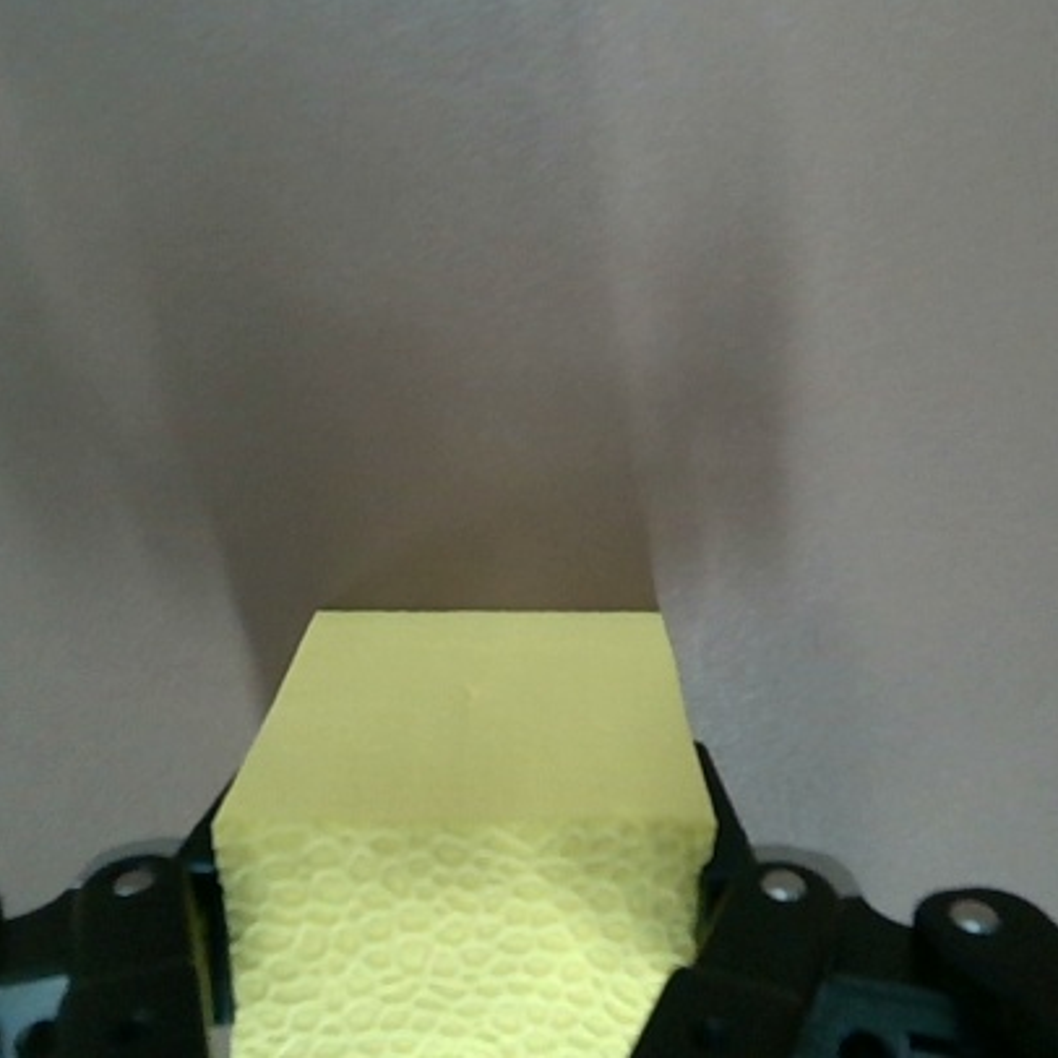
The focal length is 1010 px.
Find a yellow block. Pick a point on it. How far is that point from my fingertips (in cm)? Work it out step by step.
Where the fingertips would meet: pixel (481, 825), depth ≈ 16.4 cm
Yellow block: pixel (472, 850), depth ≈ 11.9 cm
Ahead = object depth - fingertip depth = 11.9 - 16.4 = -4.5 cm
Right of the fingertips ≈ 0.2 cm
Down from the fingertips ≈ -1.4 cm
Total distance = √(ahead² + right² + down²) = √((-4.5)² + 0.2² + (-1.4)²) = 4.7 cm
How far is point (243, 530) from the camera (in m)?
0.17
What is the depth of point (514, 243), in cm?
16.2
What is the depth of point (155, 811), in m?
0.18
